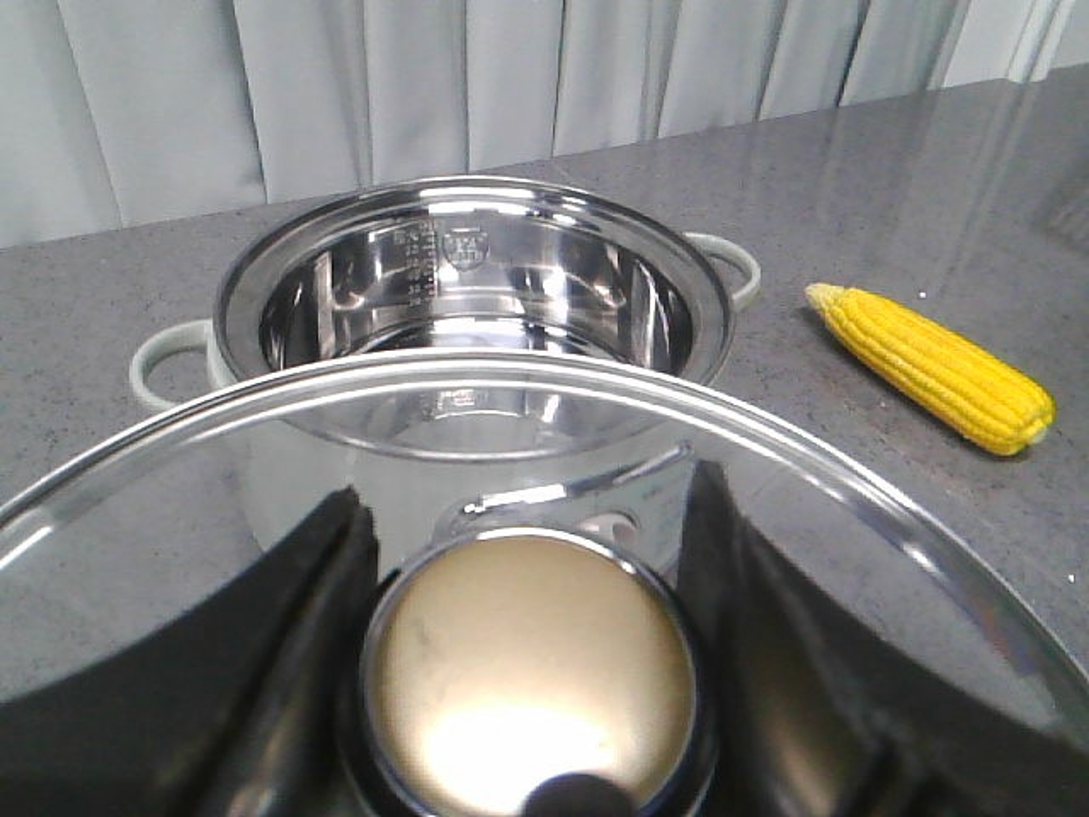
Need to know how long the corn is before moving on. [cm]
approx. 18.1 cm
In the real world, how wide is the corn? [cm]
approx. 4.9 cm
